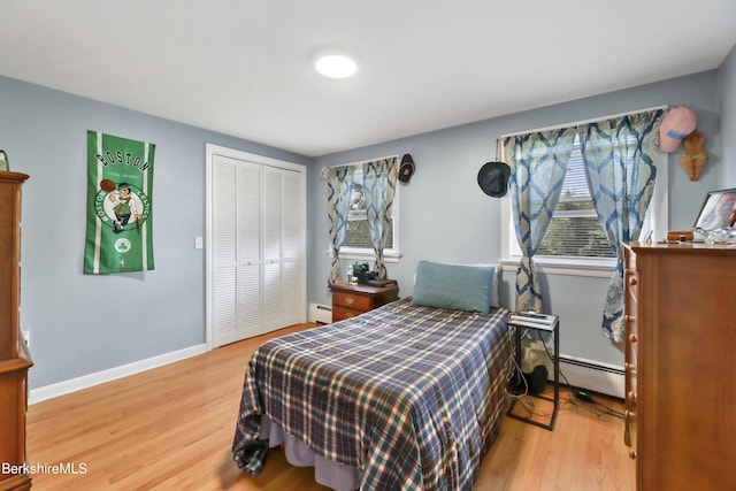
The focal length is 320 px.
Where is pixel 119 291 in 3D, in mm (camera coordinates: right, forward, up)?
(-2205, 2830, -407)

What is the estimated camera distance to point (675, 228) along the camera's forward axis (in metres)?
2.26

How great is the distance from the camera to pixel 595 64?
2072 millimetres

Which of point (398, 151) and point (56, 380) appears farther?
point (398, 151)

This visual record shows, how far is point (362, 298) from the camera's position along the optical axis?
10.9 feet

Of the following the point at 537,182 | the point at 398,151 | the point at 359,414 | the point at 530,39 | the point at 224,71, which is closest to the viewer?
the point at 359,414

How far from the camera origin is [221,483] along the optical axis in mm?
1647

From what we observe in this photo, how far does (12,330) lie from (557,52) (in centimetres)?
271

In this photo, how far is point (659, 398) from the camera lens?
4.00 ft

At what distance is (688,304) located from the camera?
3.83 ft

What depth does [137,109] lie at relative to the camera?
2.86 metres

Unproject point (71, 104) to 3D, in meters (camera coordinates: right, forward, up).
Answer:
(-2.35, 2.54, 1.12)

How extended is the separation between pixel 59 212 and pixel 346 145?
2.76m

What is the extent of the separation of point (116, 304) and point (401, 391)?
278 cm

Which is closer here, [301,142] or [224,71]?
[224,71]

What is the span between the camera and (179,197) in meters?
3.21

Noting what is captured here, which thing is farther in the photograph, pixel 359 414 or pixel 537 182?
pixel 537 182

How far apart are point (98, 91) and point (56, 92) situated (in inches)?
12.3

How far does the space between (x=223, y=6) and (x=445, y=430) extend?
224 cm

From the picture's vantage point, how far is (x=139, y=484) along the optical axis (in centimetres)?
163

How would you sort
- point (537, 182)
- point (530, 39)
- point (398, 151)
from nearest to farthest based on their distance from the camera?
1. point (530, 39)
2. point (537, 182)
3. point (398, 151)

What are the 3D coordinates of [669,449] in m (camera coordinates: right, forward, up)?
(1.14, 1.21, -0.77)

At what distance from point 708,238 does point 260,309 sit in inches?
155
